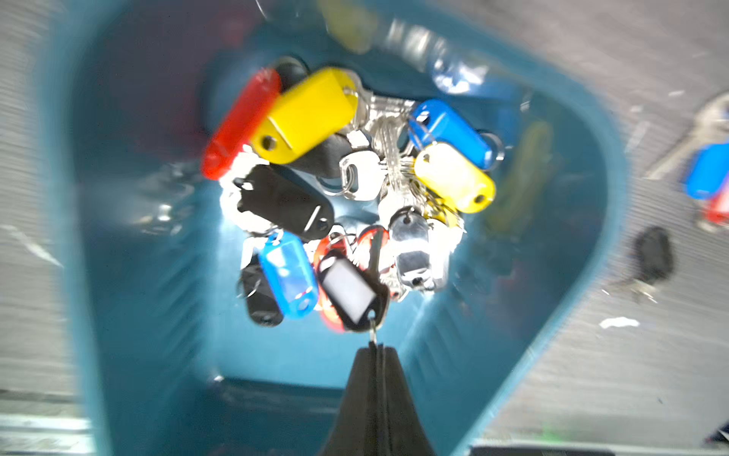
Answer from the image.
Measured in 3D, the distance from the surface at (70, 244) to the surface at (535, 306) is 15.6 cm.
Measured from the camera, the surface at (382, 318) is 12.8 cm away.
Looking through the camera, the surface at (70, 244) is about 6.7 cm away.
